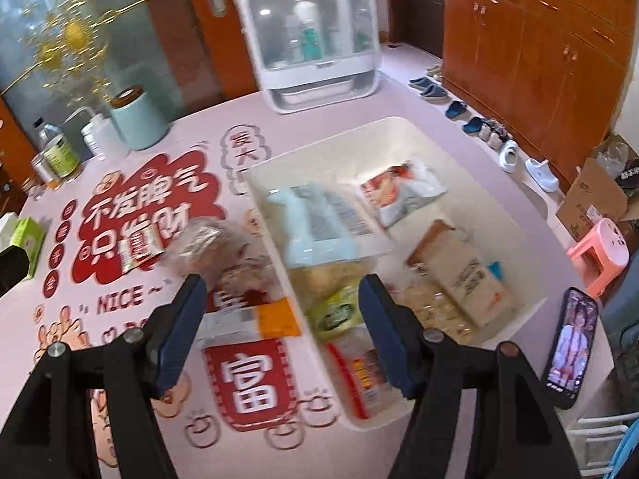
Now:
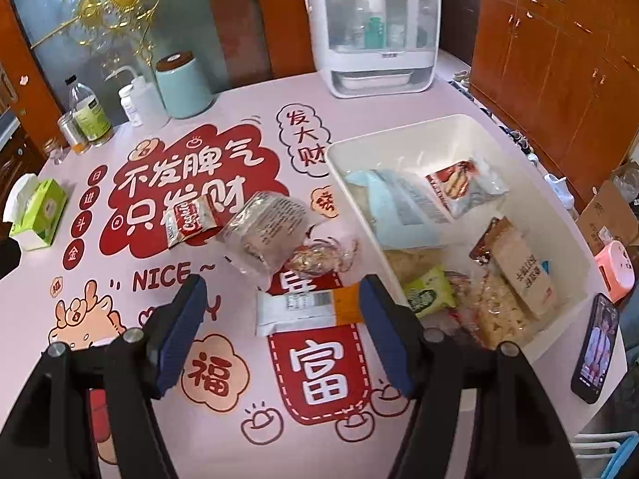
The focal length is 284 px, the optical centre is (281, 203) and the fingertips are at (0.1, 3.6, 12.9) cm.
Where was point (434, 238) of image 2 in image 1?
[354, 251]
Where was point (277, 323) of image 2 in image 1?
[210, 338]
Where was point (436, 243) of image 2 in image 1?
[356, 256]
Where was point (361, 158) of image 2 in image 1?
[285, 176]
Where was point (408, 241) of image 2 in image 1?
[323, 256]
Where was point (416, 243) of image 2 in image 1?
[332, 258]
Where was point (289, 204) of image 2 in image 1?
[217, 228]
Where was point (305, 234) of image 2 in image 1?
[237, 254]
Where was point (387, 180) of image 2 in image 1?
[307, 196]
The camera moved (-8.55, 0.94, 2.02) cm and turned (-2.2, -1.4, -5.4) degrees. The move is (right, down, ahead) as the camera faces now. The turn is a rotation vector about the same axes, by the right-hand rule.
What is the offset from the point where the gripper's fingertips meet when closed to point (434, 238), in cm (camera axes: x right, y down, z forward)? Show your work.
In image 1: (354, 251)
Lens distortion: too large to triangulate
Estimated depth ≈ 27.1 cm
Right of the camera ≈ 16.4 cm
Down from the camera ≈ 3.7 cm
From the fingertips = (right, down, depth) - fingertips = (16.4, 3.7, 27.1) - (0.1, 3.6, 12.9) = (16.3, 0.1, 14.2) cm
Would the fingertips close on that exact spot? no
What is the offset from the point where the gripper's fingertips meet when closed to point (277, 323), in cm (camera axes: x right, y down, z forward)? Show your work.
In image 1: (210, 338)
Lens distortion: too large to triangulate
Estimated depth ≈ 28.1 cm
Right of the camera ≈ -0.4 cm
Down from the camera ≈ 12.7 cm
From the fingertips = (right, down, depth) - fingertips = (-0.4, 12.7, 28.1) - (0.1, 3.6, 12.9) = (-0.5, 9.1, 15.2) cm
Would the fingertips close on that exact spot? no
